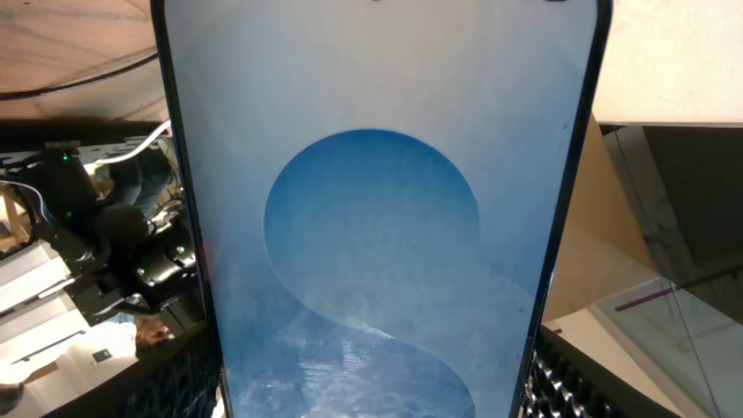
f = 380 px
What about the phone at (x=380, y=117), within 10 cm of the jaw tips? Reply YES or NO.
YES.
